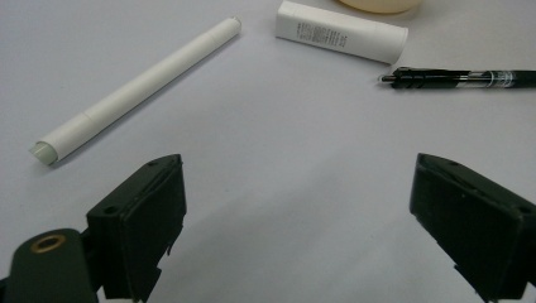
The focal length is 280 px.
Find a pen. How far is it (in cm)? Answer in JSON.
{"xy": [81, 129], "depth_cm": 13.6}
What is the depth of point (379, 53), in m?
0.187
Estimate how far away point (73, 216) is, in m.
0.124
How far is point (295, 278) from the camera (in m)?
0.118
